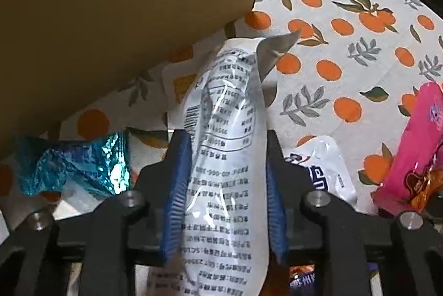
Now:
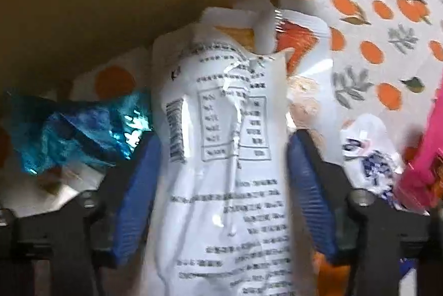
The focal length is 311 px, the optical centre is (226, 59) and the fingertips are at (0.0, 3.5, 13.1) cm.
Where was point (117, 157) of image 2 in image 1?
[100, 185]
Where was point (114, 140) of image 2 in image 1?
[98, 172]
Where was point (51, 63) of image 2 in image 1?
[42, 110]
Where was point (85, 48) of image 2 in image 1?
[66, 98]
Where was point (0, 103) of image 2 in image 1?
[6, 143]
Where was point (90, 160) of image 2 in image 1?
[82, 185]
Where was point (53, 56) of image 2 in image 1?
[41, 106]
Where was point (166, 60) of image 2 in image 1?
[136, 99]
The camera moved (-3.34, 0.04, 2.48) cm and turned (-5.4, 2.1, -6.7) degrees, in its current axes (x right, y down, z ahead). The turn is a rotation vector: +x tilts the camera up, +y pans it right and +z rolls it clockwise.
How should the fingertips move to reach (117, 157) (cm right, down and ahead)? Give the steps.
In image 1: (100, 185)
Lens distortion: too large to triangulate
Estimated depth ≈ 12.1 cm
Right of the camera ≈ -4.6 cm
Down from the camera ≈ 4.2 cm
Offset = (right, down, depth) - fingertips = (-4.6, 4.2, 12.1) - (0.0, 3.5, 13.1) = (-4.6, 0.7, -1.0) cm
Between the fingers? maybe
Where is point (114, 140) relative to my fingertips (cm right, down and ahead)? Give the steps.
In image 1: (98, 172)
Lens distortion: too large to triangulate
Estimated depth ≈ 12.4 cm
Right of the camera ≈ -4.8 cm
Down from the camera ≈ 3.5 cm
Offset = (right, down, depth) - fingertips = (-4.8, 3.5, 12.4) - (0.0, 3.5, 13.1) = (-4.8, 0.0, -0.7) cm
Between the fingers? maybe
